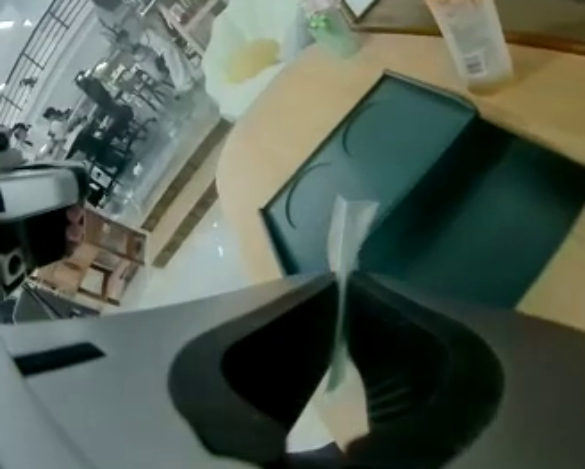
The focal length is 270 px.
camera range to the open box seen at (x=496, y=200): 21 centimeters
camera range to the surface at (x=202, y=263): 163 centimeters
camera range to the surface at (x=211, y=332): 7 centimeters
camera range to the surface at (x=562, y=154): 17 centimeters
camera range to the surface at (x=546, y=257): 17 centimeters
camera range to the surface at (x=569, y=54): 16 centimeters
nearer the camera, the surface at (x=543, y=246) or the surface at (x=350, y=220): the surface at (x=350, y=220)
